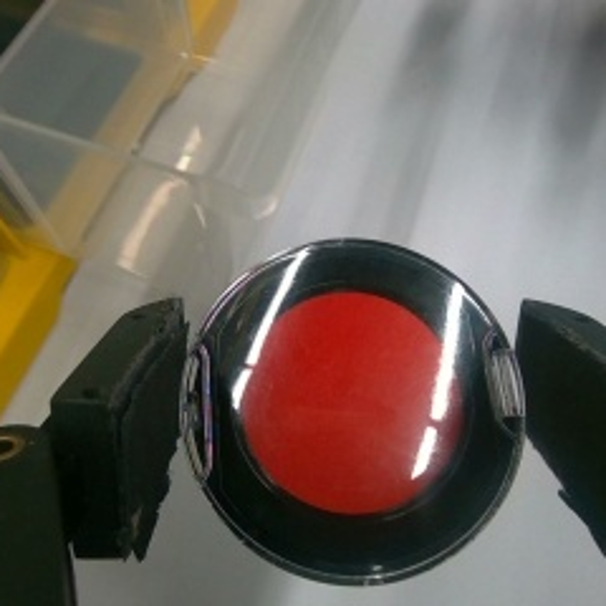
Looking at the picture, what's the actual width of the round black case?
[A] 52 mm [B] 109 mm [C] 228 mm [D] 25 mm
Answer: A
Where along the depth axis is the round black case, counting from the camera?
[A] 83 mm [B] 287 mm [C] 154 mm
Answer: A
